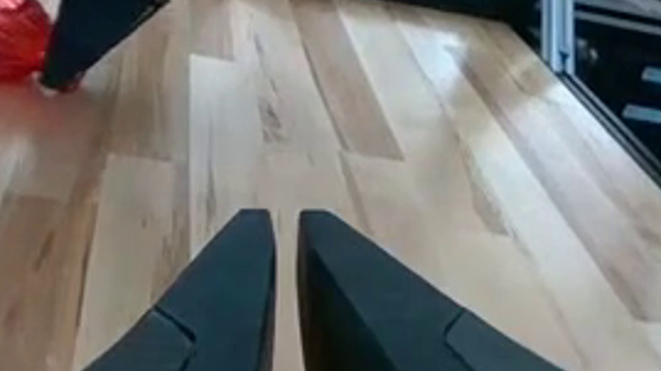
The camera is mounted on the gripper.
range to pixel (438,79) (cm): 62.1
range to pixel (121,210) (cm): 37.1
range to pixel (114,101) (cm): 45.6
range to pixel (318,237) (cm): 9.6
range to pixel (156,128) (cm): 44.2
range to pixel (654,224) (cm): 51.2
